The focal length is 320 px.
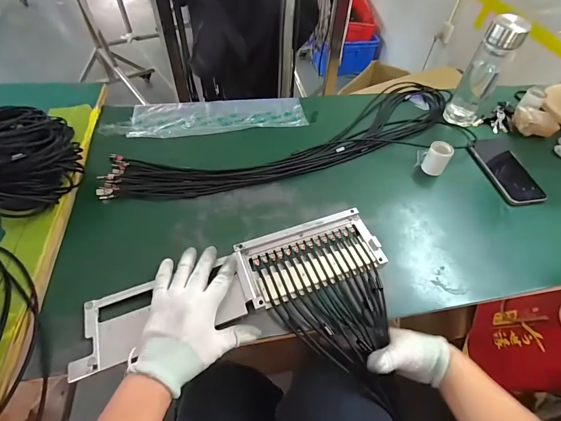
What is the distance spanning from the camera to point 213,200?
53.0cm

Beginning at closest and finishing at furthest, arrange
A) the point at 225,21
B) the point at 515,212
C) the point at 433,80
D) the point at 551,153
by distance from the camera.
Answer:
the point at 515,212, the point at 551,153, the point at 225,21, the point at 433,80

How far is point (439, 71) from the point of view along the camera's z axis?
58.20 inches

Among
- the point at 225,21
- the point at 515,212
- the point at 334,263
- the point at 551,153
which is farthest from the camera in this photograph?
the point at 225,21

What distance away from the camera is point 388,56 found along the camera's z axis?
211.3cm

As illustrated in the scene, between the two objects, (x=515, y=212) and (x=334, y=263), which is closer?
(x=334, y=263)

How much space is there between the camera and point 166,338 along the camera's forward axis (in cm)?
35.3

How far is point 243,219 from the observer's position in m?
0.51

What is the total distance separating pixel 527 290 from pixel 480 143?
339 millimetres

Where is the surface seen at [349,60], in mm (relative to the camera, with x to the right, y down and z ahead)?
(466, -1013, 2118)

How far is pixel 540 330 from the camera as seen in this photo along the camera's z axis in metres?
0.59

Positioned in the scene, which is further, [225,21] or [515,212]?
[225,21]

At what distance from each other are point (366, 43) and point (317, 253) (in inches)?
82.80

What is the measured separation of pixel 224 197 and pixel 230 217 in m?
0.04

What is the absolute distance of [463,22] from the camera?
1447mm

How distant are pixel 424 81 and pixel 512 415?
4.892ft

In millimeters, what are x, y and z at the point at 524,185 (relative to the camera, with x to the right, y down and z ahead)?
(440, -46, 565)

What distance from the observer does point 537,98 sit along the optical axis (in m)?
0.68

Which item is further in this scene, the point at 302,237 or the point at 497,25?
the point at 497,25

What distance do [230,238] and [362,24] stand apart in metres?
2.13

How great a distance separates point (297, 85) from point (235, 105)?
3.648ft

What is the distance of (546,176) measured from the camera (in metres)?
0.58

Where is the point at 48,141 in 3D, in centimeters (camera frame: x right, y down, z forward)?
(-33.9, -10.2, 47.9)
